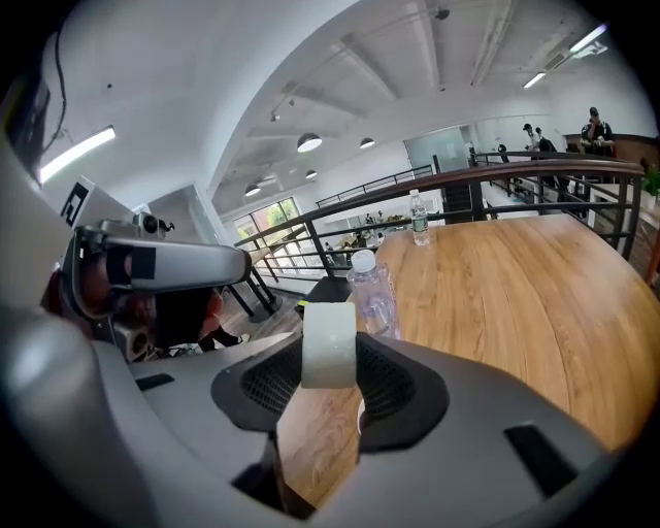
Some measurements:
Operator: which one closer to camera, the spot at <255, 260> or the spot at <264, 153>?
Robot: spot at <255, 260>
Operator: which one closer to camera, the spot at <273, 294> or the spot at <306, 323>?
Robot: spot at <306, 323>
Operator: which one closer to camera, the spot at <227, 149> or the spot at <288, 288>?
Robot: spot at <227, 149>
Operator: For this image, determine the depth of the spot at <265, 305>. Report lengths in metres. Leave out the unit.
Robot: 1.96
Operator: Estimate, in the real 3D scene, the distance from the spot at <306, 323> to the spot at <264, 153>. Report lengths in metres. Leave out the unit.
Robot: 5.62
